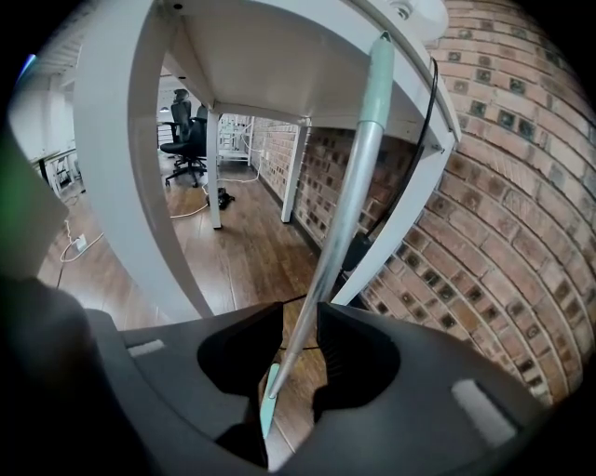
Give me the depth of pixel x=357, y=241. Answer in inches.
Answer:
6.9 in
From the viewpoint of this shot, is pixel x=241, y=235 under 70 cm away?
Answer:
No
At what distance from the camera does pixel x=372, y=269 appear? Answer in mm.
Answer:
422 mm
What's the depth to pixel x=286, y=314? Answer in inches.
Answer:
21.1 in
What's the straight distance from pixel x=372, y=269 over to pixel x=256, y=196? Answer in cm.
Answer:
128.7 cm
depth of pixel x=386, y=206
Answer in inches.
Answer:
17.3 in
